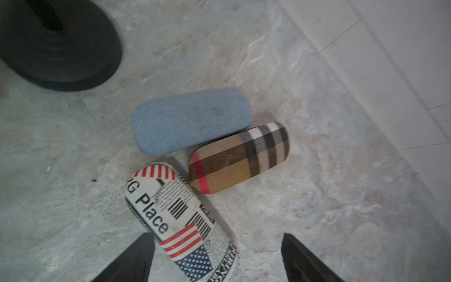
In the image, to move the tan plaid case at x=239, y=158 to the newsprint case at x=180, y=219, is the direction down or up?
[a] up
[b] down
=> [b]
Quick one: in the image, is the blue fabric case at x=193, y=121 down or up from the newsprint case at x=180, y=219?
[a] down
[b] up
=> [b]
Is the tan plaid case at x=239, y=158 less than 8 cm wide from edge to edge?
[a] Yes
[b] No
=> [a]
